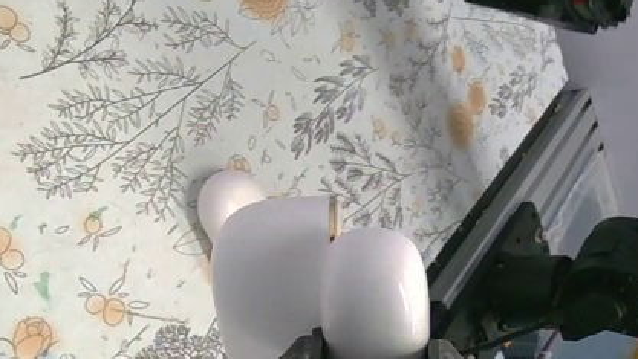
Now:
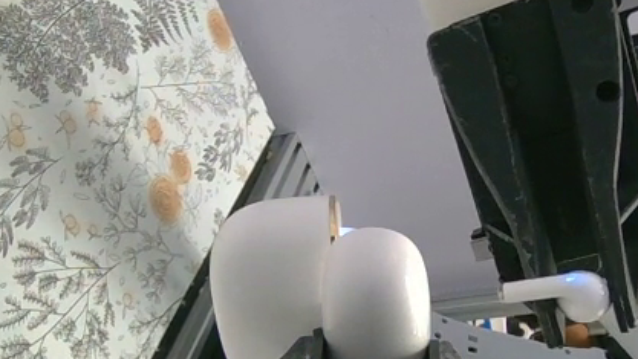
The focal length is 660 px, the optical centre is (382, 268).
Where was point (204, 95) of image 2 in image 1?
[506, 35]
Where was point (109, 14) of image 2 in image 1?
out of view
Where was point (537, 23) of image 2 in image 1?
out of view
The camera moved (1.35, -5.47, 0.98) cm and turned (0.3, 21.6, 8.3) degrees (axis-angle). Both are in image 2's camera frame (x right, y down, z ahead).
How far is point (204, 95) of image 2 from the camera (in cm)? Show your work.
Same point in image 1: (506, 35)
Lens distortion: small
With the camera's turn undone = (506, 35) rotated by (-0.3, -21.6, -8.3) degrees = (220, 39)
Shift in y = 39 - 95 = -56 px
Pixels from centre = 39 - 268 = -229 px
Depth = (focal length · move down - pixels from centre · move ahead) / shift = (660 · (-5.47) - (-229) · 0.98) / (-56) = (-3610.2 - (-224.42)) / (-56) = -3385.78 / (-56) = 60.5 cm
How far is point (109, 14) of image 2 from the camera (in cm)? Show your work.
Same point in image 1: out of view, so can't triangulate
Depth ≈ 48.5 cm
